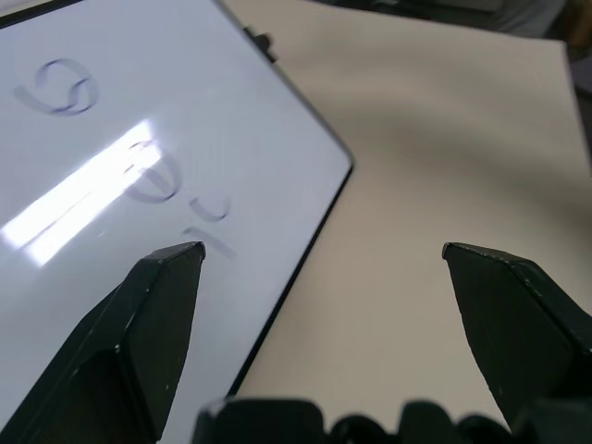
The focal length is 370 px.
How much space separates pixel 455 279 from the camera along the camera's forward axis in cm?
9.9

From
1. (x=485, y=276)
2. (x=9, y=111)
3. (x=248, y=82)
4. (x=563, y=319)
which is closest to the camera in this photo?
(x=563, y=319)

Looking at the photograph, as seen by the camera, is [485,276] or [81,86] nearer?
[485,276]

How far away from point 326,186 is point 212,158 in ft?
0.297

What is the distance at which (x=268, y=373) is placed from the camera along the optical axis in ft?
0.641

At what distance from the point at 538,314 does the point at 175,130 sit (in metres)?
0.193

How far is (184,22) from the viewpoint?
0.773 ft

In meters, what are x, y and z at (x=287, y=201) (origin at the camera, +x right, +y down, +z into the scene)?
(-0.005, -0.015, 0.240)

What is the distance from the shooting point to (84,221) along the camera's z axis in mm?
161

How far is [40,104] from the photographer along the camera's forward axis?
166 mm

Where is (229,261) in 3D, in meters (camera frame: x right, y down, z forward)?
(-0.035, 0.020, 0.199)

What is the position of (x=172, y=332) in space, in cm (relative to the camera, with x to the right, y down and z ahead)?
(-2.6, 2.3, 7.7)

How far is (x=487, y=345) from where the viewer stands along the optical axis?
8.1 centimetres

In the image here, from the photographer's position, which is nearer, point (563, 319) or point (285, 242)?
point (563, 319)

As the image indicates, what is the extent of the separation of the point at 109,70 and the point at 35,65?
3.3cm

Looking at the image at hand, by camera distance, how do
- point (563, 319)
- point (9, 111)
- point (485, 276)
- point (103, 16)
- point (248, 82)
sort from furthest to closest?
point (248, 82)
point (103, 16)
point (9, 111)
point (485, 276)
point (563, 319)

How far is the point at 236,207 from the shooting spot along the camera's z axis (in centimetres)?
21.3

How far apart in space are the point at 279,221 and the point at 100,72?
0.420 ft

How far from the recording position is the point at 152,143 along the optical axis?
19.4cm

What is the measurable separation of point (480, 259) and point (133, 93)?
0.625ft

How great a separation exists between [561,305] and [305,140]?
0.225 metres

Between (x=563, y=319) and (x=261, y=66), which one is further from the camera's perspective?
(x=261, y=66)

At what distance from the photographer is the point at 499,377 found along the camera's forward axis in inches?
3.01
